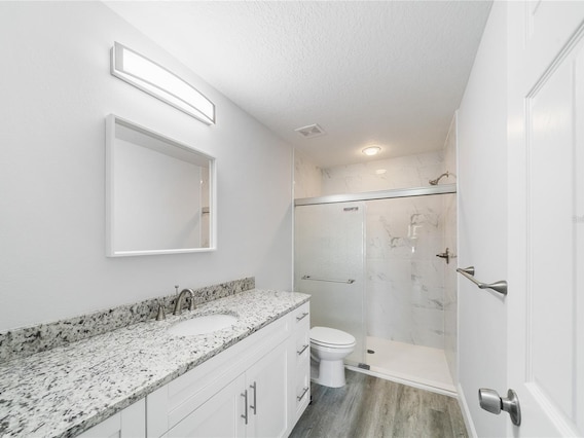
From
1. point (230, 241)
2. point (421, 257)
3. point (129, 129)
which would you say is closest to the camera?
point (129, 129)

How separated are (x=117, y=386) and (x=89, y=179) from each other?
2.72 feet

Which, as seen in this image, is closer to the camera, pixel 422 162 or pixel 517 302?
pixel 517 302

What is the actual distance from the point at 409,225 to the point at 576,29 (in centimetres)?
284

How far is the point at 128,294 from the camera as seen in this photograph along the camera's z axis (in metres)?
1.16

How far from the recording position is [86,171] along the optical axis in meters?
1.02

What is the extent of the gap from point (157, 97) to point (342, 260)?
83.1 inches

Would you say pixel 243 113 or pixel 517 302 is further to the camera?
pixel 243 113

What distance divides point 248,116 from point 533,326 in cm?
209

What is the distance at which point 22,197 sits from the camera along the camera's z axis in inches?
33.0

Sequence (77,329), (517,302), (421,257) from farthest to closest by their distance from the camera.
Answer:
(421,257) > (77,329) > (517,302)

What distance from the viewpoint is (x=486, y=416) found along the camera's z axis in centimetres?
132

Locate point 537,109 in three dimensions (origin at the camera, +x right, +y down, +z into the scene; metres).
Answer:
(0.50, -0.22, 0.53)

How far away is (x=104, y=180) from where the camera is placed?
42.5 inches

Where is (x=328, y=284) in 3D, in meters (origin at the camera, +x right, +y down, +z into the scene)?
(0.38, 0.70, 2.67)

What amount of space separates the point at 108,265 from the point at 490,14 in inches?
82.5

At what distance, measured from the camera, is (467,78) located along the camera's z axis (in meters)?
1.66

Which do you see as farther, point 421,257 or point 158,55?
point 421,257

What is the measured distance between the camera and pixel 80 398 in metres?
0.63

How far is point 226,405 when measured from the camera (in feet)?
3.38

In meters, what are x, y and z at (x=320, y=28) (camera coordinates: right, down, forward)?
(0.14, -0.96, 1.25)

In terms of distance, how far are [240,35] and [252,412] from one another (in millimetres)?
1898

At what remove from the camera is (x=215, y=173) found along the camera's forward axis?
1.68 meters
